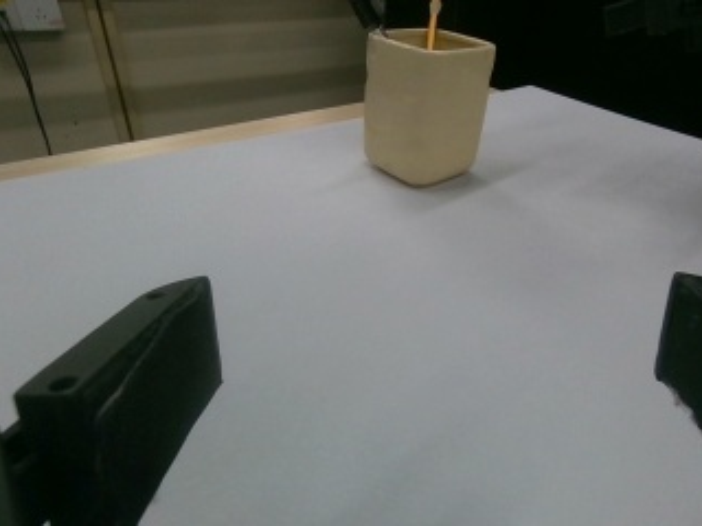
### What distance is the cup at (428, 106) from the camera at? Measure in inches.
Approx. 14.0 inches

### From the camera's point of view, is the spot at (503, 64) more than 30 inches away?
Yes

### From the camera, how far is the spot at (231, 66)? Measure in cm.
Approx. 153.9 centimetres

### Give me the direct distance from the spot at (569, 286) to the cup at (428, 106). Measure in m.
Approx. 0.167 metres

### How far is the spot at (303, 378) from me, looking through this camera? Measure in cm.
Approx. 22.9 centimetres

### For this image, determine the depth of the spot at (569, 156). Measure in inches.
Approx. 18.6 inches

